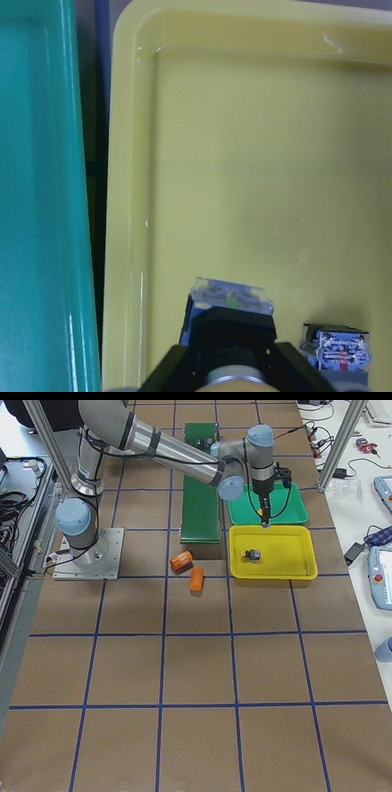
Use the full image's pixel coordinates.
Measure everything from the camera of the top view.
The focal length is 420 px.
The yellow-capped button seen at (229, 357) is how far from the camera? Answer in a sentence.
From the viewpoint of this photo, the yellow-capped button seen at (229, 357) is 5.6 inches away.
Based on the hand-eye camera, up or down to aim at the yellow-capped button seen at (229, 357)? Answer in a sentence.
In the wrist camera image, pointing straight at the yellow-capped button seen at (229, 357) requires the gripper to move up.
